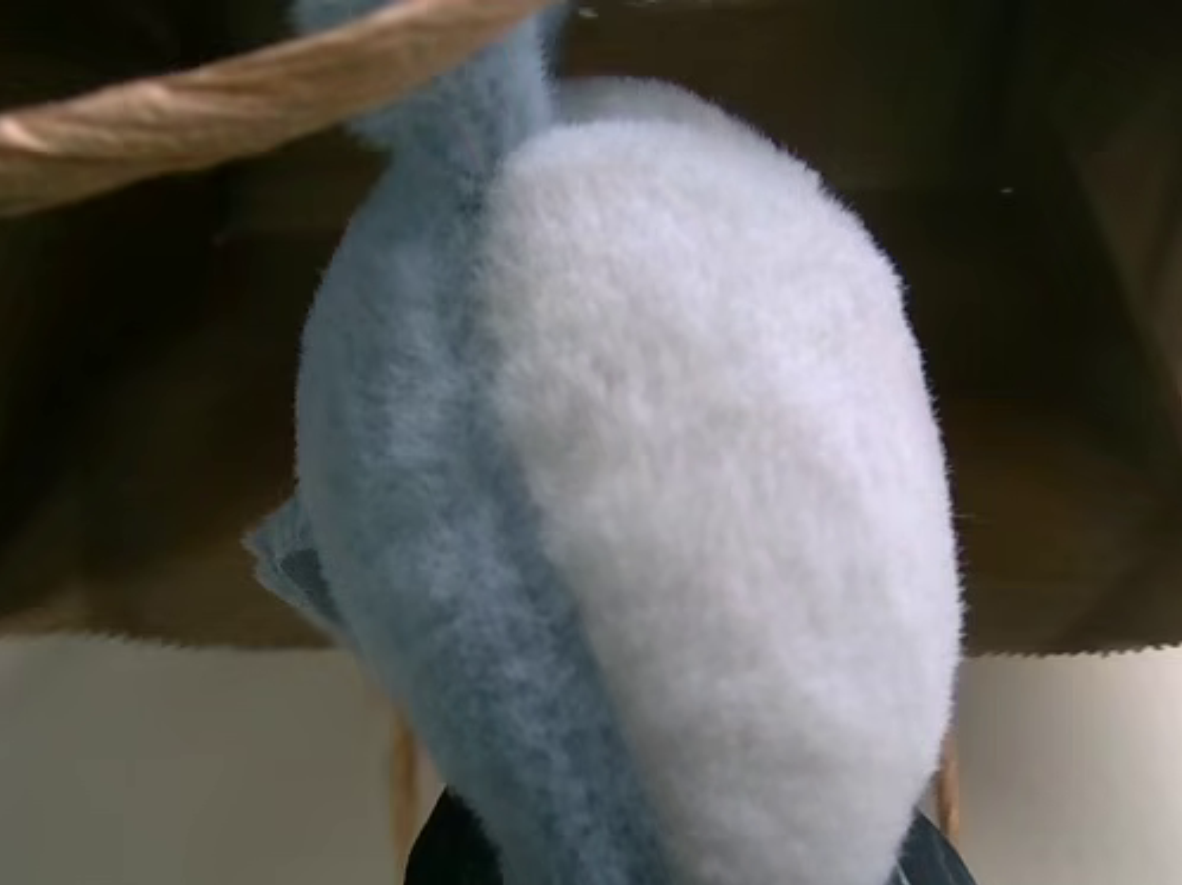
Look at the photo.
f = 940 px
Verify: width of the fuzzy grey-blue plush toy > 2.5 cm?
yes
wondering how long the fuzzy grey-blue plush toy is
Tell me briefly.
Somewhere around 6.0 cm.
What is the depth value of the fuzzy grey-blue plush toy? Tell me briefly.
Roughly 5.4 cm from the viewpoint.
